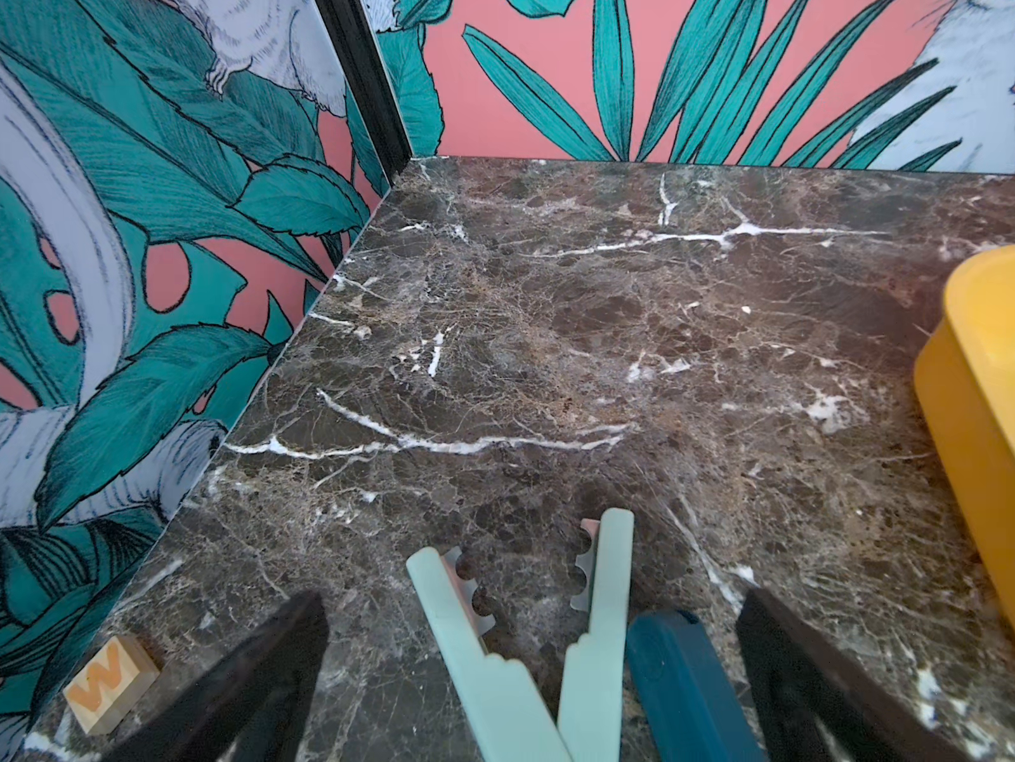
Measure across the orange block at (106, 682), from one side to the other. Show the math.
Physical span ≈ 3.3 cm
Edge pixels: (86, 664), (132, 706)
Span in the image = √((132 - 86)² + (706 - 664)²) = 62 px
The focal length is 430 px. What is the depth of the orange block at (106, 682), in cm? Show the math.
Distance = focal length · physical span / span in the image = 430 · 3.3 / 62 = 22.9 cm
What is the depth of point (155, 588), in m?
0.257
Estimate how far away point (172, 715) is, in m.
0.062
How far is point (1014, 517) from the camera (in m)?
0.175
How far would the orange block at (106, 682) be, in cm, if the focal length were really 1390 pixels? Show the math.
Distance = focal length · physical span / span in the image = 1390 · 3.3 / 62 = 74.0 cm
